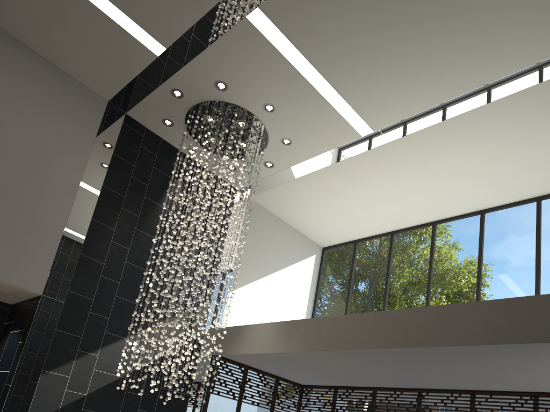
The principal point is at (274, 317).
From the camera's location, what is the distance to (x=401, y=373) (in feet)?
22.2

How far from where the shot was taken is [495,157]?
6647 mm

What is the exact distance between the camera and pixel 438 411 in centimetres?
733

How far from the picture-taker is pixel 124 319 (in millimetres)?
6869

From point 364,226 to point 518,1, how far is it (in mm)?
4861

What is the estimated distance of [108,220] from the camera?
22.4 feet

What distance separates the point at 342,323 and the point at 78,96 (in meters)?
4.96

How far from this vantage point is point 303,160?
7.50 m

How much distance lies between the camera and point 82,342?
252 inches

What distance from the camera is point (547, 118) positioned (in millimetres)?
5822

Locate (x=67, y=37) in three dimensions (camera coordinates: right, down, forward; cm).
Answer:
(-266, -359, 593)

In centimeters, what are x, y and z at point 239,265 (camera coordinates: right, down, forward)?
(-52, -75, 673)

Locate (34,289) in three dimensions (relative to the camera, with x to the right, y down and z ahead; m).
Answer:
(-3.13, -0.35, 6.01)

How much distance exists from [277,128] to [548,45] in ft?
11.4

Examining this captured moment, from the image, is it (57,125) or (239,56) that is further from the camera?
(57,125)

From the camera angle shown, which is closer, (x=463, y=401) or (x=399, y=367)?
(x=399, y=367)

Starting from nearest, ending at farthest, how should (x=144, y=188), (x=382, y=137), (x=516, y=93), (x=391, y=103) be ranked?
1. (x=516, y=93)
2. (x=391, y=103)
3. (x=382, y=137)
4. (x=144, y=188)

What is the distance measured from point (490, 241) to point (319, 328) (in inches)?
136

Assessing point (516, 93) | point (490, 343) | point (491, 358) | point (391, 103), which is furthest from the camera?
point (391, 103)

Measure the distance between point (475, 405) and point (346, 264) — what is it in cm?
402

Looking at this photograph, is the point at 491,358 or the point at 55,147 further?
the point at 55,147

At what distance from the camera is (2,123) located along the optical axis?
5.90 metres

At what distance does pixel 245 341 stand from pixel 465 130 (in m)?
4.41
